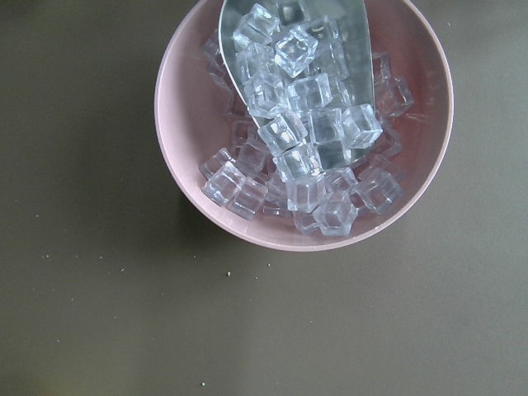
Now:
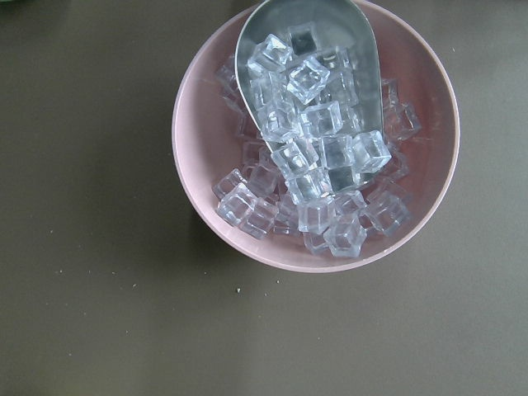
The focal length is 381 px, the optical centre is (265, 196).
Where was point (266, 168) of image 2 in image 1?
[255, 147]
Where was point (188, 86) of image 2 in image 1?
[171, 60]
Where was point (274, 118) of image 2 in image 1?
[260, 92]
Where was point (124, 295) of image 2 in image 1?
[111, 280]
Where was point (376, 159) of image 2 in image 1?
[367, 133]
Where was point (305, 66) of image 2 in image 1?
[293, 37]
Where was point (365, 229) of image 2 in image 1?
[356, 208]
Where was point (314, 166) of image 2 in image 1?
[303, 142]
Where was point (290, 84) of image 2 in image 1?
[277, 56]
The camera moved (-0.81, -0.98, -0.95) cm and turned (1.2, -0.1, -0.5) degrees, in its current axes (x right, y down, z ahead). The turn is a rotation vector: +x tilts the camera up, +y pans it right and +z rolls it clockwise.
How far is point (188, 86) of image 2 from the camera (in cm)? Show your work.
In image 1: (171, 60)
Lens distortion: small
Corrected for the turn = (171, 60) rotated by (-1.2, 0.1, 0.5) degrees = (174, 68)
Parallax in y = 68 - 86 = -18 px
Pixels from centre = 68 - 196 = -128 px
Depth = (focal length * move down - pixels from centre * move ahead) / parallax = (381 * (-0.98) - (-128) * (-0.95)) / (-18) = (-373.38 - 121.6) / (-18) = -494.98 / (-18) = 27.5 cm
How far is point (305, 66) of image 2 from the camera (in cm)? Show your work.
In image 1: (293, 37)
Lens distortion: small
Corrected for the turn = (293, 37) rotated by (-1.2, 0.1, 0.5) degrees = (295, 47)
Parallax in y = 47 - 66 = -19 px
Pixels from centre = 47 - 196 = -149 px
Depth = (focal length * move down - pixels from centre * move ahead) / parallax = (381 * (-0.98) - (-149) * (-0.95)) / (-19) = (-373.38 - 141.55) / (-19) = -514.93 / (-19) = 27.1 cm
